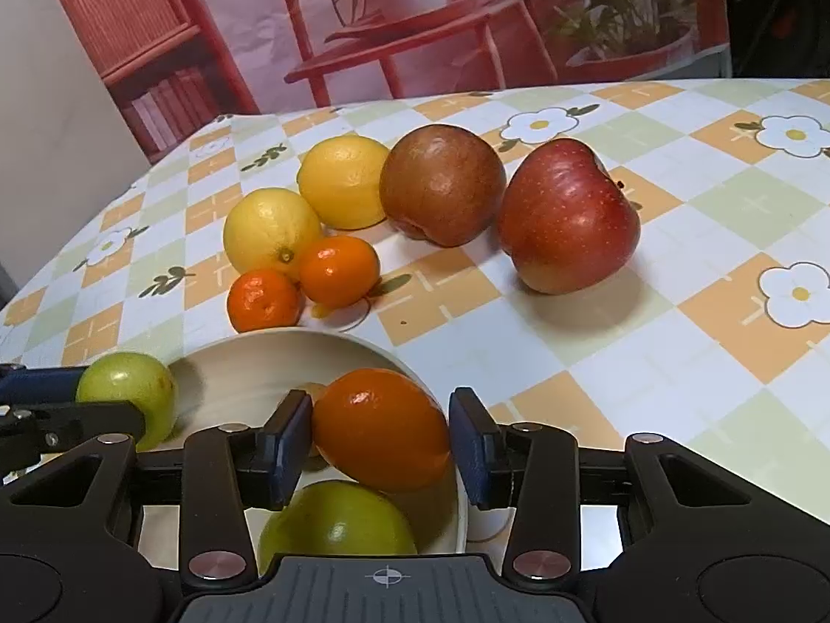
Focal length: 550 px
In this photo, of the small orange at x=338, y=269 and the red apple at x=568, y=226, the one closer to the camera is the red apple.
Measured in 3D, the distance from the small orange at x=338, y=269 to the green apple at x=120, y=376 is 11.6 centimeters.
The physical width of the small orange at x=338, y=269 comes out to 4.0 centimeters.
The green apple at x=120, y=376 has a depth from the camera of 20.7 centimeters.
